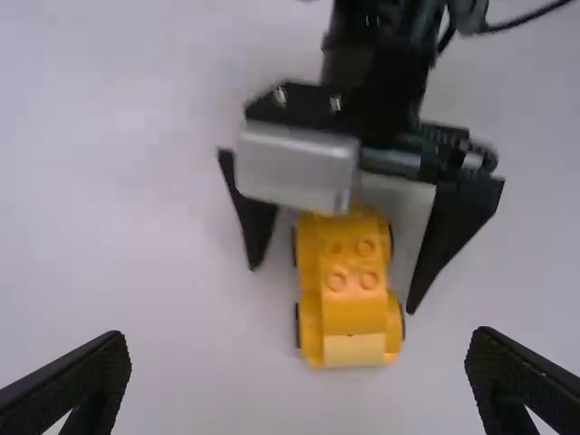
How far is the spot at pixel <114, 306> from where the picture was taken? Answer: 22.6 cm.
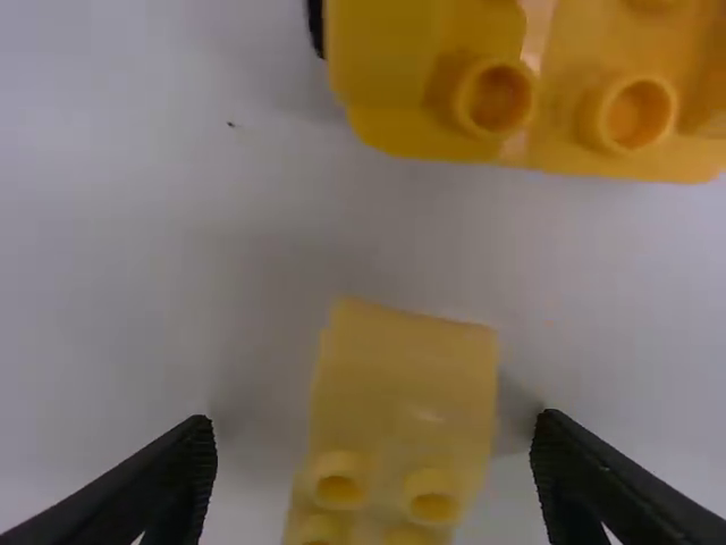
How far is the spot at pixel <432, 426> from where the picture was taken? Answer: 7.6 cm.
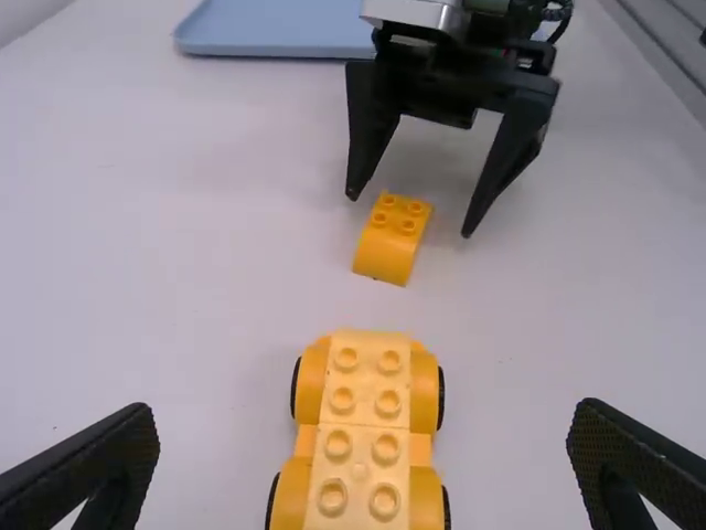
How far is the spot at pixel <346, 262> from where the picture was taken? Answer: 24.9 cm.
